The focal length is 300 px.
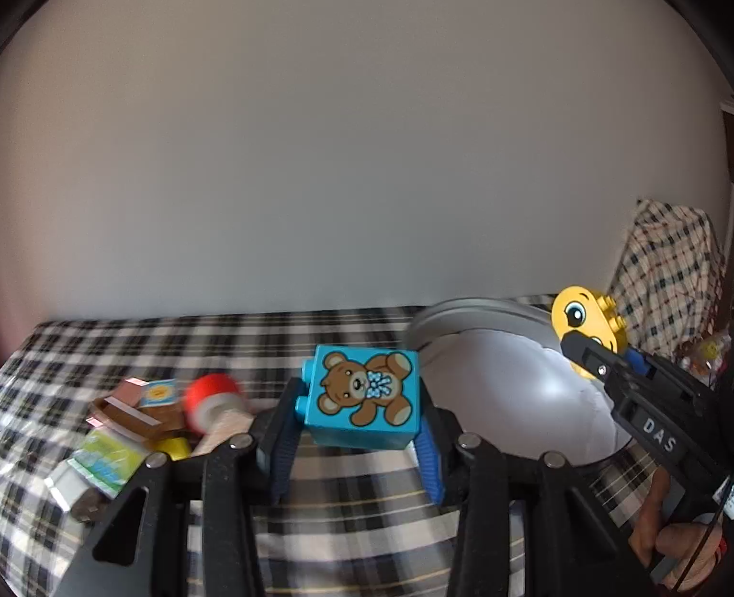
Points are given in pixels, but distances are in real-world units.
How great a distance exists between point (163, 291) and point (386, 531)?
41.7 centimetres

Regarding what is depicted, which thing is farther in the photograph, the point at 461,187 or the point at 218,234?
the point at 461,187

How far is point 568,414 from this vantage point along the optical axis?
0.806ft

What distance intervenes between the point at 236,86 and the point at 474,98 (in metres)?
0.33

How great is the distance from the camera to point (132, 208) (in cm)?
29.9

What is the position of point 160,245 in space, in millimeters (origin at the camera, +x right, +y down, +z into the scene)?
(-290, -79, 334)

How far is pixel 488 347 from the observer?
35.2 centimetres

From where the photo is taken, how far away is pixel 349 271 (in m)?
0.42

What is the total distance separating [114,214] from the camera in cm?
29.3

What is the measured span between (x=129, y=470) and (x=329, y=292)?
344mm

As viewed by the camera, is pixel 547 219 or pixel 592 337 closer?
pixel 592 337

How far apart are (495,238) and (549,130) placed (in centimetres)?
23.5

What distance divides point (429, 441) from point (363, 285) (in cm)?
36.2

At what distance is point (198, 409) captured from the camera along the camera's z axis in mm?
188

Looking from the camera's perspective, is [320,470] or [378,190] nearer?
[320,470]

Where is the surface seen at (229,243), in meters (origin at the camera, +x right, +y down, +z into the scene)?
(-0.186, -0.077, 0.361)

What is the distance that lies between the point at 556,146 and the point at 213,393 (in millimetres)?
610

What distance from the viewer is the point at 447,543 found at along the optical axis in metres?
0.14

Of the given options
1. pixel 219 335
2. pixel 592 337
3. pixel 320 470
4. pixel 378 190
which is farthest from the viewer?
pixel 378 190

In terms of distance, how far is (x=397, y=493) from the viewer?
18.2 cm

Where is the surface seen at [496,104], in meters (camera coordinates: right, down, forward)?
(0.200, -0.298, 0.344)

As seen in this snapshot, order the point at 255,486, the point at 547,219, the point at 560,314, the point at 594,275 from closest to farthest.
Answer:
1. the point at 255,486
2. the point at 560,314
3. the point at 547,219
4. the point at 594,275

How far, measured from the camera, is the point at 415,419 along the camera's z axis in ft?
0.28
